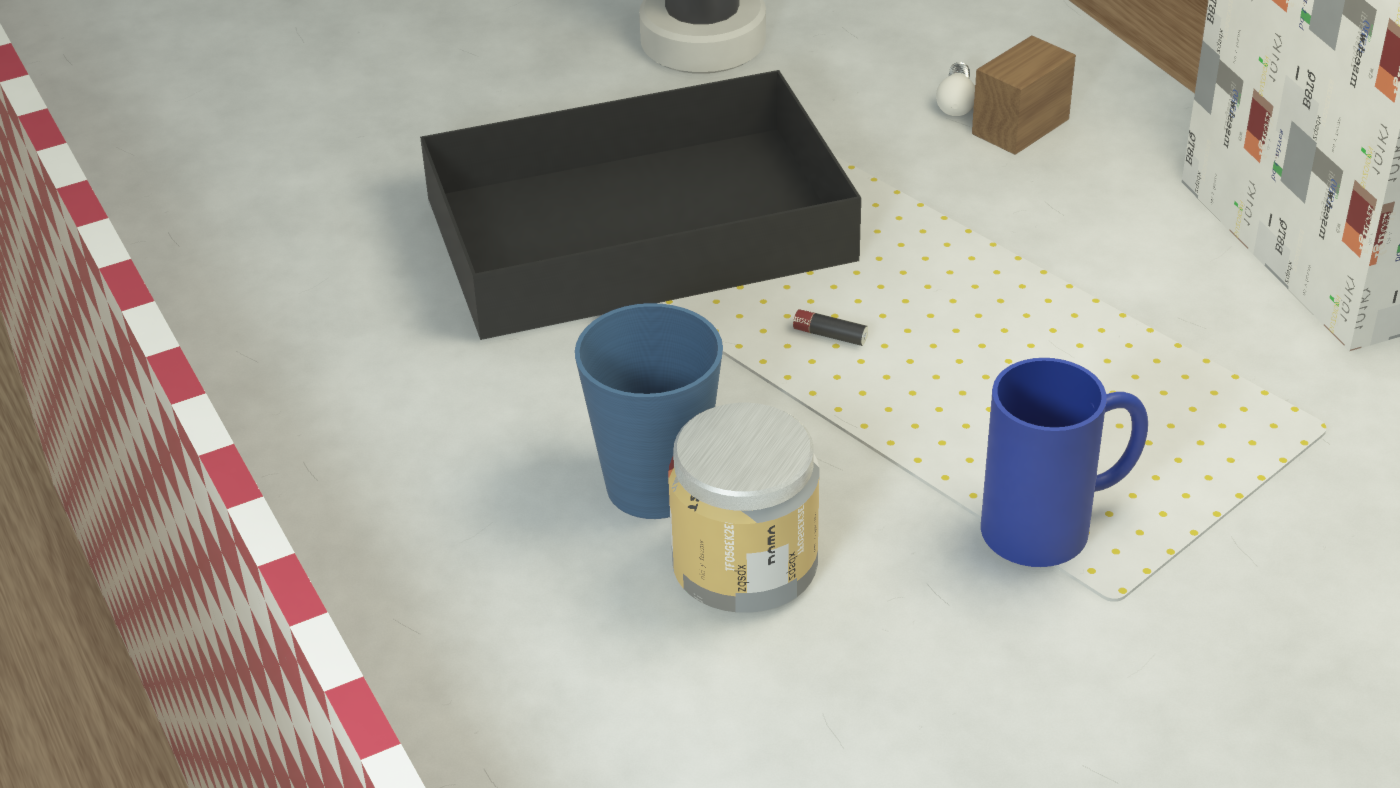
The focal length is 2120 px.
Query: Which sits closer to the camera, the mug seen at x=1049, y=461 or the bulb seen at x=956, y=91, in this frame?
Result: The mug.
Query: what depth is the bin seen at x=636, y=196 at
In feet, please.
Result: Approximately 5 feet.
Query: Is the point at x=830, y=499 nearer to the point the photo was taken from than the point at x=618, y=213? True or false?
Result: True.
